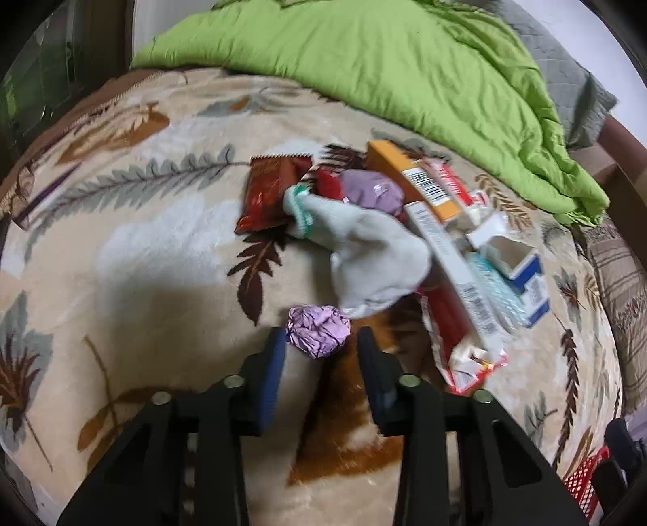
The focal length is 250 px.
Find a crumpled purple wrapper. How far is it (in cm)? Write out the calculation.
Pixel: (318, 330)
Endpoints: (317, 359), (318, 306)
Apparent size = √((318 - 317)² + (359 - 306)²) = 53 px
Actual size ≈ 2.8 cm
Distance = focal length · actual size / apparent size = 250 · 2.8 / 53 = 13.2 cm
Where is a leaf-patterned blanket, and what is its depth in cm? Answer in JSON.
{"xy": [161, 263], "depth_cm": 12.5}
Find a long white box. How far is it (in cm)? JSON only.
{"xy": [452, 263], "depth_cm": 14.3}
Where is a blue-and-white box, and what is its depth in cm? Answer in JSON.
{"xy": [521, 271], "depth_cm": 15.0}
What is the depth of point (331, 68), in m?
0.321
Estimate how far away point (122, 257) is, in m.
0.117
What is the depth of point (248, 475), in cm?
8.1
